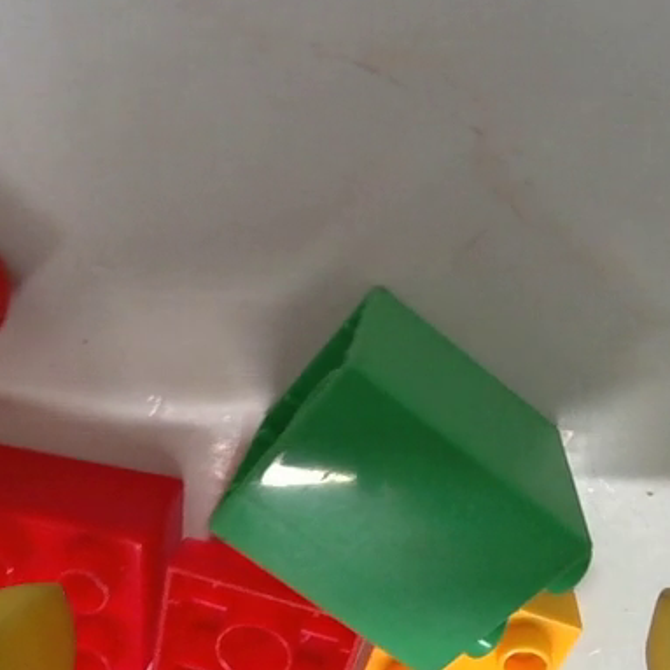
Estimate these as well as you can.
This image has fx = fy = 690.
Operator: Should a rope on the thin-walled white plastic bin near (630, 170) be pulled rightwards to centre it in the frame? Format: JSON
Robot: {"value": "no"}
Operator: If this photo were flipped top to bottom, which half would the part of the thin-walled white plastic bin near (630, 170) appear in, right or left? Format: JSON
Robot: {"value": "right"}
